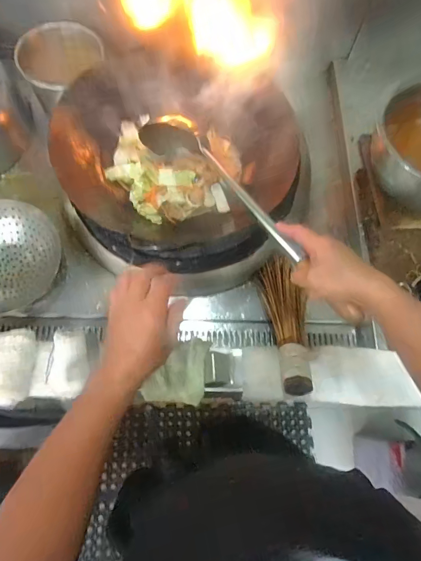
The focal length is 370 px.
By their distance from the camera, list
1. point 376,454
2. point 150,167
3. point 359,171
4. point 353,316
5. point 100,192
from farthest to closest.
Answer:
point 376,454, point 359,171, point 150,167, point 100,192, point 353,316

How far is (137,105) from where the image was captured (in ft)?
2.43

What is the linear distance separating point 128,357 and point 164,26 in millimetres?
622

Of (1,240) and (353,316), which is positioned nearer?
(353,316)

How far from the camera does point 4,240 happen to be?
75.0 centimetres

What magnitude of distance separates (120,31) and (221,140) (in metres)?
0.27

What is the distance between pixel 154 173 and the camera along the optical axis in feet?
2.36

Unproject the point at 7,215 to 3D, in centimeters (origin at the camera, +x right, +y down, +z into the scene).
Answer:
(-40.8, -13.1, 73.8)

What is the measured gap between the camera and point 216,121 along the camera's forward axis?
752 mm

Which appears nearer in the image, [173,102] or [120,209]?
[120,209]

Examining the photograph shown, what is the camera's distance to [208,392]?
63.6 centimetres

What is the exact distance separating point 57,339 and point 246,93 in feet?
1.88

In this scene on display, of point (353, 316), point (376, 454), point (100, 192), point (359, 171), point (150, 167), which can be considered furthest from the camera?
point (376, 454)

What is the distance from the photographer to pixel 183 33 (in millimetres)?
690

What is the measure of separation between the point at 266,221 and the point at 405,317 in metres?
0.24

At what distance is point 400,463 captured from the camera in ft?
3.35

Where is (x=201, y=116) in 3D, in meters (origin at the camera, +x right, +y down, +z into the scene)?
(-0.018, -0.338, 0.753)

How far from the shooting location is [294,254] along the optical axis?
517 mm

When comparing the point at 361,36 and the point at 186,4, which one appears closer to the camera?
the point at 186,4

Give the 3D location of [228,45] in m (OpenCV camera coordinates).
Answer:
(0.033, -0.441, 0.686)

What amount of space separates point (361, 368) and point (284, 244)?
309mm

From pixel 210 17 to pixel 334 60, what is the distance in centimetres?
43.3

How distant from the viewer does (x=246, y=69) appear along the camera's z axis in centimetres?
69.9
